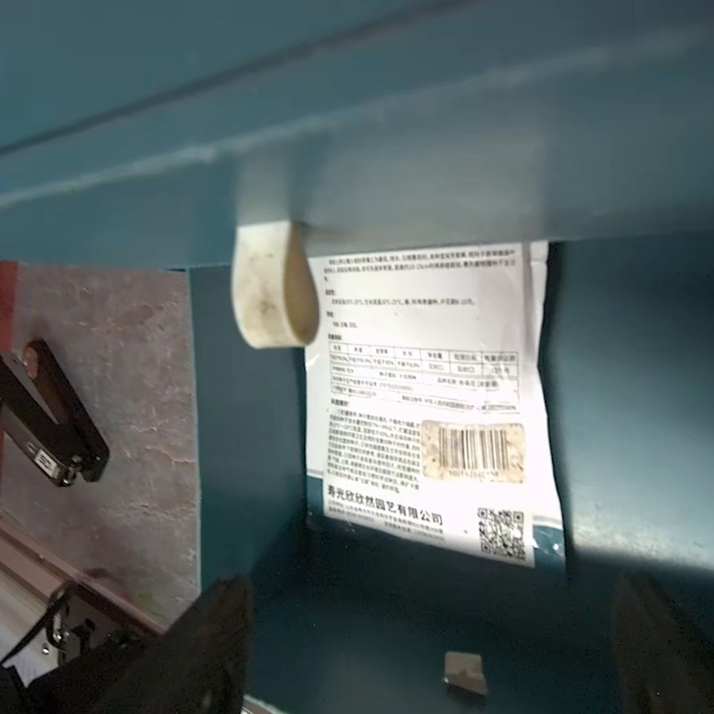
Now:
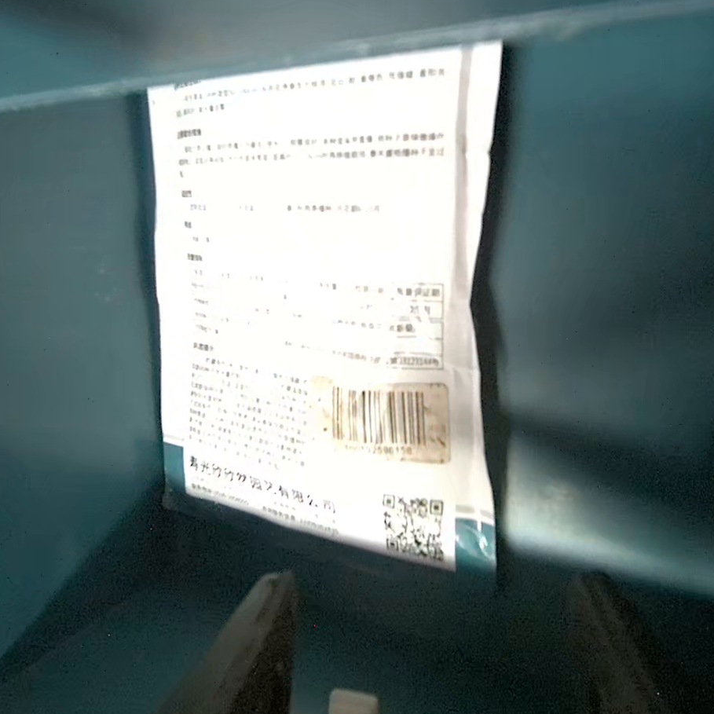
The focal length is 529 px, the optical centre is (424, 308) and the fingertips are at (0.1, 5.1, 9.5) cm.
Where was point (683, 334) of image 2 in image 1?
[701, 397]
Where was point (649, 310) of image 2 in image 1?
[675, 380]
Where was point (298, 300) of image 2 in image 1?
[412, 366]
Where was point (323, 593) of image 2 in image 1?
[432, 588]
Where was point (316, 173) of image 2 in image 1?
[425, 278]
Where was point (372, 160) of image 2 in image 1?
[465, 269]
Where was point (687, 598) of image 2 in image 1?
out of view
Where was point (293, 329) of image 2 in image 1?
[408, 387]
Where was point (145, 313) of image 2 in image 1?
[296, 378]
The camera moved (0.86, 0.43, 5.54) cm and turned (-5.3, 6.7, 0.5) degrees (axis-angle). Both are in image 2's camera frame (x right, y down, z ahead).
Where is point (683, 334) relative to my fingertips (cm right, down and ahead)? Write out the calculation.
Same point in image 1: (701, 397)
Lens distortion: small
With the camera's turn undone = (701, 397) rotated by (5.3, -6.7, -0.5) degrees = (624, 342)
Shift in x = 624 − 683 = -59 px
Pixels from centre = 624 − 424 = 200 px
Depth = (focal length × move right − pixels from centre × move ahead) / shift = (529 × 0.86 − 200 × 5.54) / (-59) = (454.94 − 1108) / (-59) = -653.06 / (-59) = 11.1 cm
Right of the camera = (x − centre x) × depth / focal length = (683 − 424) × 11.1 / 529 = 5.4 cm
Down from the camera = (y − centre y) × depth / focal length = (334 − 308) × 11.1 / 529 = 0.5 cm
Offset = (right, down, depth) − fingertips = (5.4, 0.5, 11.1) − (0.1, 5.1, 9.5) = (5.3, -4.6, 1.6) cm
Would the fingertips close on that exact spot? no
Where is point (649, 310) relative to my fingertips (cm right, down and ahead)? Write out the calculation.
Same point in image 1: (675, 380)
Lens distortion: small
With the camera's turn undone = (675, 380) rotated by (5.3, -6.7, -0.5) degrees = (602, 327)
Shift in x = 602 − 649 = -47 px
Pixels from centre = 602 − 424 = 178 px
Depth = (focal length × move right − pixels from centre × move ahead) / shift = (529 × 0.86 − 178 × 5.54) / (-47) = (454.94 − 986.12) / (-47) = -531.18 / (-47) = 11.3 cm
Right of the camera = (x − centre x) × depth / focal length = (649 − 424) × 11.3 / 529 = 4.8 cm
Down from the camera = (y − centre y) × depth / focal length = (310 − 308) × 11.3 / 529 = 0.0 cm
Offset = (right, down, depth) − fingertips = (4.8, 0.0, 11.3) − (0.1, 5.1, 9.5) = (4.7, -5.1, 1.8) cm
Would the fingertips close on that exact spot? no
